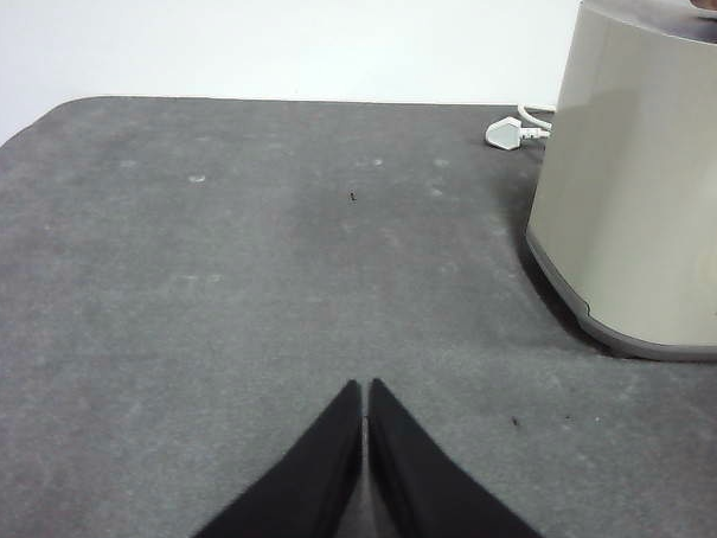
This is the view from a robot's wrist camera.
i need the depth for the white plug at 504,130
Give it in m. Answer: I'd estimate 0.585 m.
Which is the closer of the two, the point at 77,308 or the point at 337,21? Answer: Going with the point at 77,308.
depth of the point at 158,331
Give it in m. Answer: The camera is 0.319 m from the point at 158,331.
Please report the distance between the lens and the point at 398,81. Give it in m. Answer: About 0.707 m.
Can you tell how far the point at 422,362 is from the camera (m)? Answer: The point at 422,362 sits about 0.305 m away.
